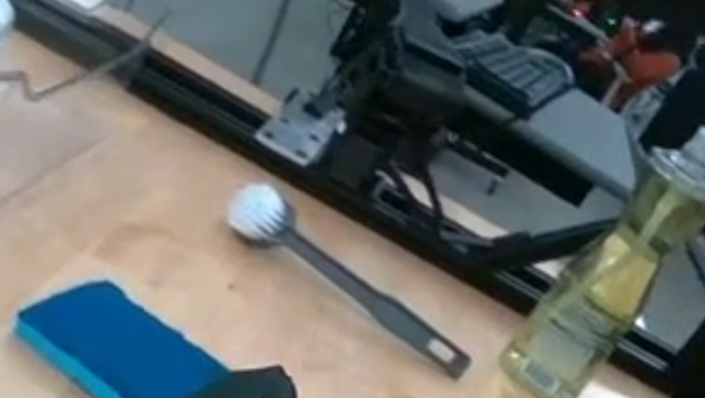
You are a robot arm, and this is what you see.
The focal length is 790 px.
Question: The point at (135, 152) — depth? Measure in centimetres.
Answer: approximately 59.7 centimetres

Question: What distance separates the point at (554, 94) from the camera? Measure in centimetres.
Answer: approximately 119.8 centimetres

Question: Find the distance between the point at (323, 199) and the camera. Measure in centimetres.
Answer: approximately 68.7 centimetres

Question: Tell me the distance from the viewpoint to the point at (301, 189). Measure in centimetres.
Answer: approximately 68.5 centimetres

Question: How far apart, point to point, are the point at (323, 199) and the point at (554, 94)? Measure in centimetres.
Answer: approximately 63.3 centimetres

Question: Depth check: which is nearer the camera, the point at (132, 301) or the point at (530, 306)?
Answer: the point at (132, 301)

